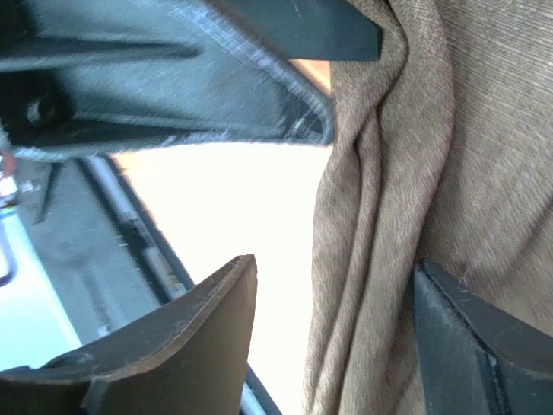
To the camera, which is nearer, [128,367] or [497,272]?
[128,367]

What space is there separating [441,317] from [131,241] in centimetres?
26.4

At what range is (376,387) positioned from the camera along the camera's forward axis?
0.515 ft

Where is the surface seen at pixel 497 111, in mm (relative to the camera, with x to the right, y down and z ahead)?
(64, -28, 134)

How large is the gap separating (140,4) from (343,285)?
0.333ft

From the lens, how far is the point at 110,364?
0.239 feet

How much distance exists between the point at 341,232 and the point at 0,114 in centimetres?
9.9

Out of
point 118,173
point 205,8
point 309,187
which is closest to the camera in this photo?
point 205,8

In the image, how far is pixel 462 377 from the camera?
85mm

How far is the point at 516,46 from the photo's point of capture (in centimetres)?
12.9

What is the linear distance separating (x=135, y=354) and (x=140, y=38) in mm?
72

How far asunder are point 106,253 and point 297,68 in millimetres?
271

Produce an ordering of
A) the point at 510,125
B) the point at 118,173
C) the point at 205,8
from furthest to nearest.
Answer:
the point at 118,173 → the point at 510,125 → the point at 205,8

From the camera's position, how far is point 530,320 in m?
0.14

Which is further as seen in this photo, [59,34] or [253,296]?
[253,296]

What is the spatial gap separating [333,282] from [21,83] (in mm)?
104

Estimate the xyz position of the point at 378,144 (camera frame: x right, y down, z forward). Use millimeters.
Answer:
(33, -20, 156)

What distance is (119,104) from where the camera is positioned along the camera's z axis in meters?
0.13

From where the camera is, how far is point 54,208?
0.39 m

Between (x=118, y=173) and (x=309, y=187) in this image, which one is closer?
(x=309, y=187)

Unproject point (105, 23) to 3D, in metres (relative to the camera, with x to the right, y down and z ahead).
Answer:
(-0.038, -0.042, 0.116)

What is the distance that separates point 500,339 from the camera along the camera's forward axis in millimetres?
79

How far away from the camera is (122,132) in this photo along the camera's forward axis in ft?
0.42
